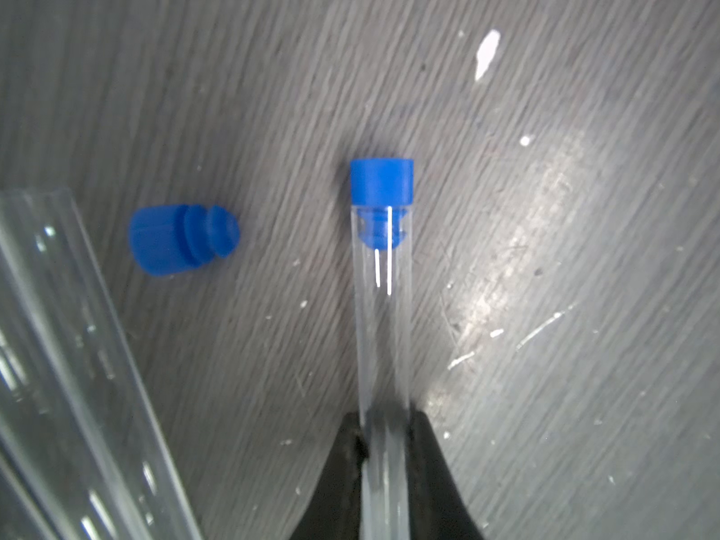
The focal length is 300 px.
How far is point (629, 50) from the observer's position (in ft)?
0.234

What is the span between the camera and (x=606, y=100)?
0.243ft

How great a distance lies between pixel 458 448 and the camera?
0.099 metres

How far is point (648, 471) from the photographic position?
100 millimetres

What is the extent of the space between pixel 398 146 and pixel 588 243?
60mm

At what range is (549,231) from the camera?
3.24 inches

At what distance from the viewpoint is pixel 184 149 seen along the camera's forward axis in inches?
3.13

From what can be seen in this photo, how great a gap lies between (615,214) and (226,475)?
14.1 cm

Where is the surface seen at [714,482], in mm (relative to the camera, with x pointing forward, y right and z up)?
(101, 125, -70)

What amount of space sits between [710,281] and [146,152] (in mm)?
163

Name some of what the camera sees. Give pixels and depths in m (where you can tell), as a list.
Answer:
- blue stopper (382,182): 0.070 m
- clear test tube (383,328)

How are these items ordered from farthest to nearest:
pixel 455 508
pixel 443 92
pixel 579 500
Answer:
pixel 579 500 > pixel 443 92 > pixel 455 508

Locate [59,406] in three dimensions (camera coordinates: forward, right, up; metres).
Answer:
(0.098, -0.092, -0.039)

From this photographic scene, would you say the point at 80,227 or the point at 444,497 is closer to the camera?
the point at 444,497

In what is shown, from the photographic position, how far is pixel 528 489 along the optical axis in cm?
10.3

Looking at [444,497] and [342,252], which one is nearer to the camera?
[444,497]

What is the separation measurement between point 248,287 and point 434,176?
0.194ft

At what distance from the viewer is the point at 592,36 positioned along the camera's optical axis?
0.071 m
